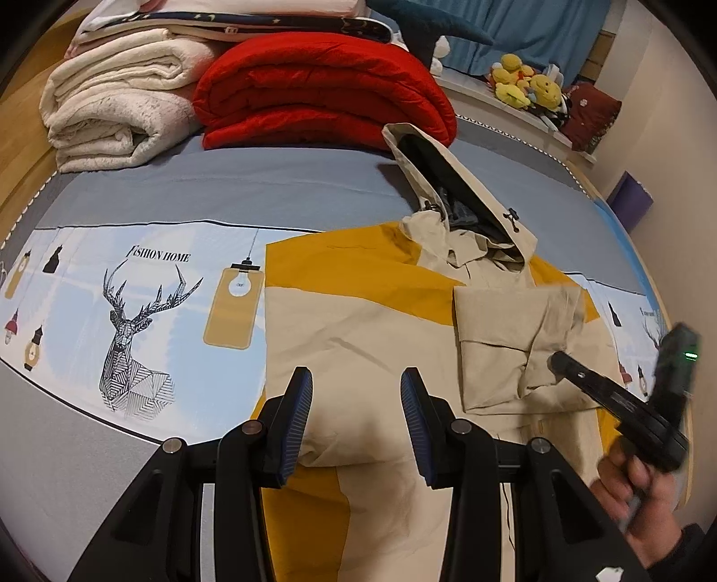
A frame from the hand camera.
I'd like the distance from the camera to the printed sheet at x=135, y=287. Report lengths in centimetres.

29.3

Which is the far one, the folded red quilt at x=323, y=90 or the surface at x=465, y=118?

surface at x=465, y=118

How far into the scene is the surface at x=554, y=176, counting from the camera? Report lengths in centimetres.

77.3

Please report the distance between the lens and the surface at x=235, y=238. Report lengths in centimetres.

36.5

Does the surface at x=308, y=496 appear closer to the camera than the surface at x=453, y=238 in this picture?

Yes

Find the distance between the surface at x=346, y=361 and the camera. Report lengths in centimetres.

29.1

